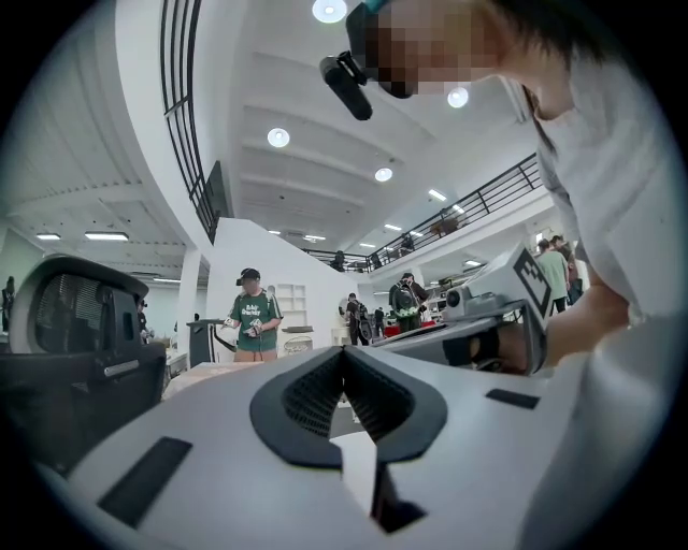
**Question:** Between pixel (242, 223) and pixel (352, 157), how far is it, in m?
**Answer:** The distance is about 4.104 meters.

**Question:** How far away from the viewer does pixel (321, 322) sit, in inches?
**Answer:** 158.6 inches, roughly.

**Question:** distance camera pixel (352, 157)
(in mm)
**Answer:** The depth is 4854 millimeters.

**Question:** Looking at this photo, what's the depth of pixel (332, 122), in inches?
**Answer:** About 143.1 inches.

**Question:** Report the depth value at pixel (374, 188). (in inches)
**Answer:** Estimated at 242.3 inches.

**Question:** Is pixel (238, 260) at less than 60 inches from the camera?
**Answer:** nope

